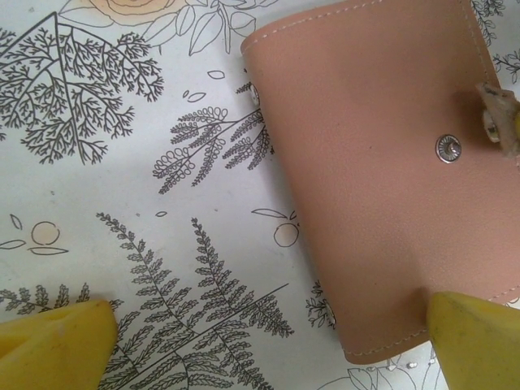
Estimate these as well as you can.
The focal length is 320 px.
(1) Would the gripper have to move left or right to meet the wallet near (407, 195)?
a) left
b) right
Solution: b)
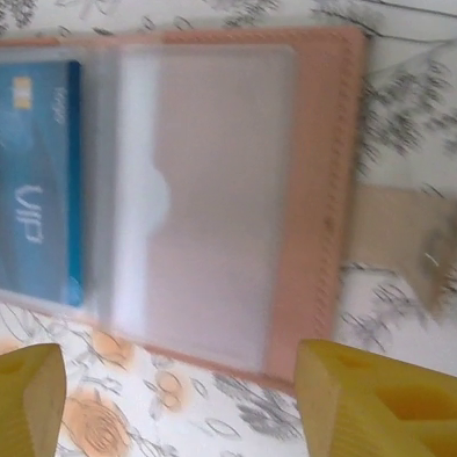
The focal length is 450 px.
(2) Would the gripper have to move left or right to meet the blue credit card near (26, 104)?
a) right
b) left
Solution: b)
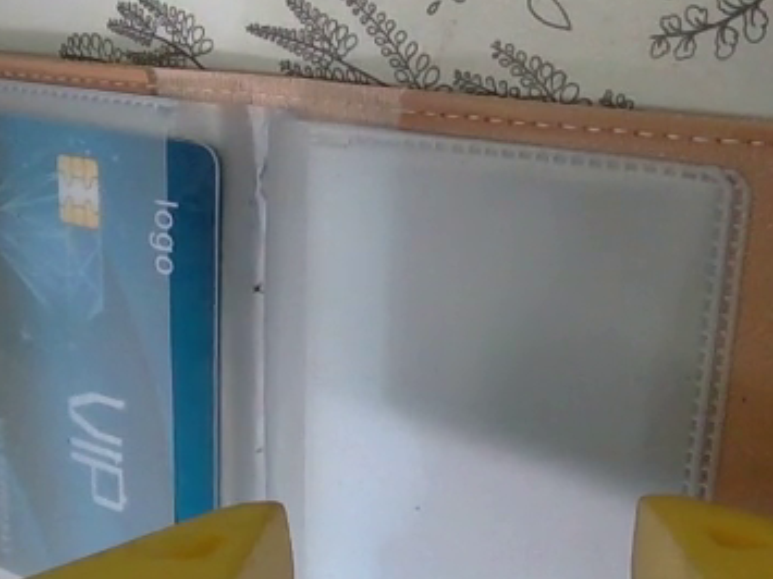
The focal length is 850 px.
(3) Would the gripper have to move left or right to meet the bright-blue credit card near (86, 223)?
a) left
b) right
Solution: a)
